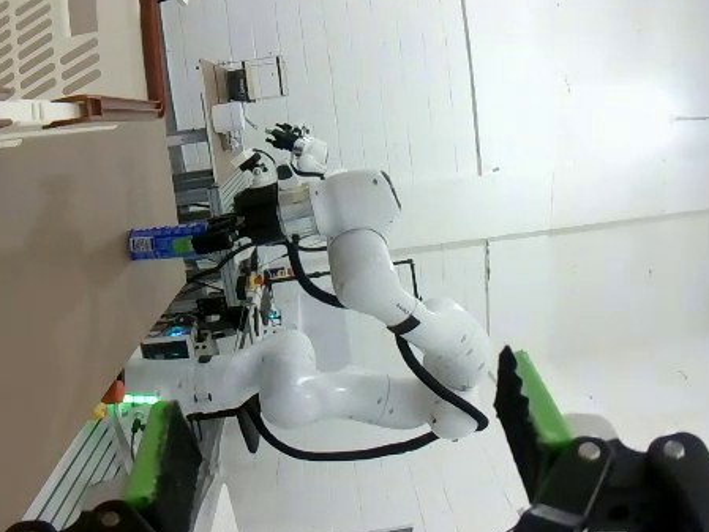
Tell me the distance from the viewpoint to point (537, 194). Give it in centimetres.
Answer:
I'd say 442 cm.
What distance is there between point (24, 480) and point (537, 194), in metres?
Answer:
4.41 m or so.
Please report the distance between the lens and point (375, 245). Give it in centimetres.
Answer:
Looks like 87 cm.
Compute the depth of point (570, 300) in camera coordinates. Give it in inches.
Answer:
I'd say 186 in.
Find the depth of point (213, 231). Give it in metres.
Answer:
It's about 0.86 m away.
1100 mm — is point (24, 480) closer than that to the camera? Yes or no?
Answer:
Yes.
